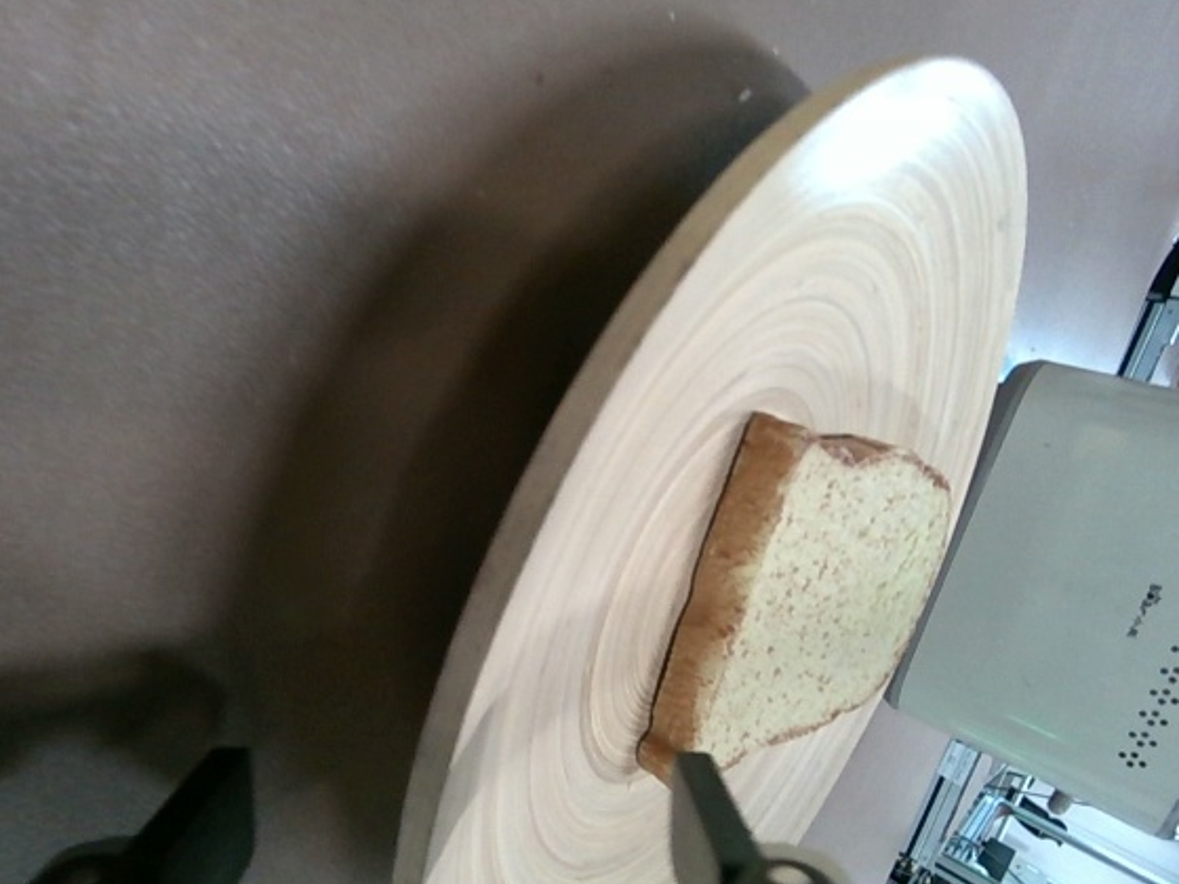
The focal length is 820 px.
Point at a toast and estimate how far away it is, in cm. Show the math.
Location: (811, 594)
Edges: (754, 752), (860, 439)
Apparent size = sqrt((860 - 754)**2 + (752 - 439)**2) = 330 px
Actual size ~ 10.7 cm
Depth = focal length * actual size / apparent size = 820 * 10.7 / 330 = 26.6 cm
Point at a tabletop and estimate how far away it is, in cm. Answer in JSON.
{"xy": [146, 302], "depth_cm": 11.0}
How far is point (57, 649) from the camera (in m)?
0.12
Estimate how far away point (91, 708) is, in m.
0.12
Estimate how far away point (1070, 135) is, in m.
0.45
